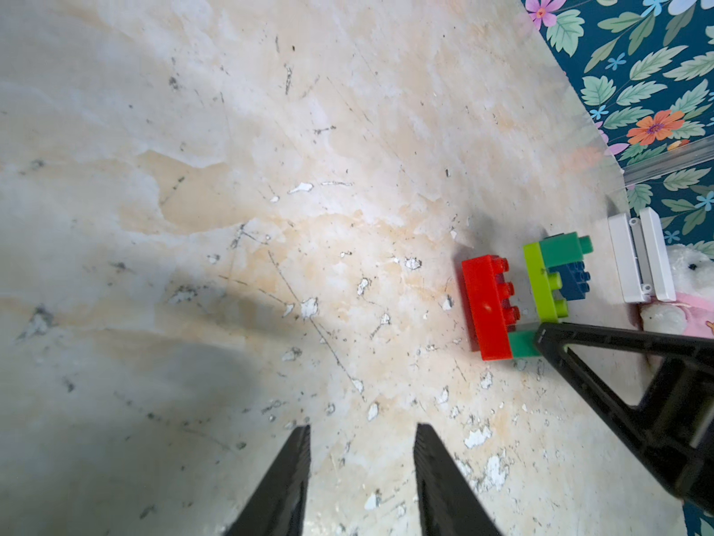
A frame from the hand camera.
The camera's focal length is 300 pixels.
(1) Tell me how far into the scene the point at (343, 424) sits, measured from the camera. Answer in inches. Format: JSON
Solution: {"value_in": 5.5}
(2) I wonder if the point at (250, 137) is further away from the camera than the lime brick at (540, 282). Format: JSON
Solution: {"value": false}
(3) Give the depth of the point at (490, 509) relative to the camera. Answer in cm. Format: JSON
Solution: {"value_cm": 6.1}
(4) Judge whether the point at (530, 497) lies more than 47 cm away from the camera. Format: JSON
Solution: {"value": false}
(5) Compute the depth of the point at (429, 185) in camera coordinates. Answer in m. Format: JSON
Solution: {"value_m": 0.213}
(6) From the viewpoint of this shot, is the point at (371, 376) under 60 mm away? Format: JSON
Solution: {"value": false}
